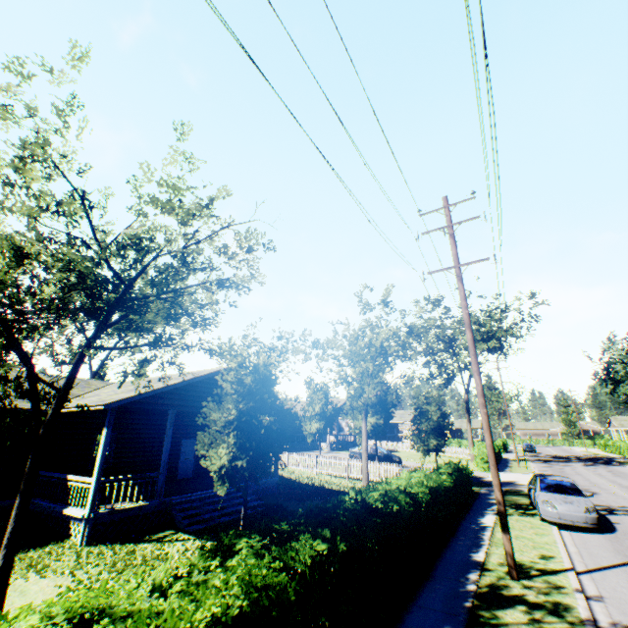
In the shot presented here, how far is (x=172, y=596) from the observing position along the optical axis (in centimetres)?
341

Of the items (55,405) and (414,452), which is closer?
(55,405)

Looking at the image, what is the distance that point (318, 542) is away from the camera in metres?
4.98

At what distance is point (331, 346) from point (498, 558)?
13.4 meters

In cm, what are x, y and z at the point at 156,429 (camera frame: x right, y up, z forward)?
(-896, -656, 1786)

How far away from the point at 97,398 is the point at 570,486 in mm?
20414

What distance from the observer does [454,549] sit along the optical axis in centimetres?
989

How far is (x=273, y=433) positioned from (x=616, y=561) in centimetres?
1088

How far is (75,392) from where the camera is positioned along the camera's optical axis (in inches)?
633

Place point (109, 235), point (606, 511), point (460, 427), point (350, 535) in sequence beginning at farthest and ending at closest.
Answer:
point (460, 427) → point (606, 511) → point (109, 235) → point (350, 535)

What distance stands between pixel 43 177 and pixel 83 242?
6.52ft

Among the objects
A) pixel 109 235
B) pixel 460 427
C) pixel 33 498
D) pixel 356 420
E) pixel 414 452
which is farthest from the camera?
pixel 460 427

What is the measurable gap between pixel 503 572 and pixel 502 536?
39.3 inches

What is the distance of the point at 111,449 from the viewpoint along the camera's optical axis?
15.8 m

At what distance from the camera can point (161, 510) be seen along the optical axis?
535 inches

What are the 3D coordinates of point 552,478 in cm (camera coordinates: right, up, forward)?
(1084, -746, 1425)

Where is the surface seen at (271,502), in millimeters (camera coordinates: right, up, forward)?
(-2190, -9691, 16109)

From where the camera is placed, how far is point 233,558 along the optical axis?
4.33m

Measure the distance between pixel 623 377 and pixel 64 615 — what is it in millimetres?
44182

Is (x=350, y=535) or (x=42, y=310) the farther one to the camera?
(x=42, y=310)

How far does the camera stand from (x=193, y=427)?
785 inches

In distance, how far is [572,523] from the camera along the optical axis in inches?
472

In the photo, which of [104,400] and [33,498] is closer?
[104,400]
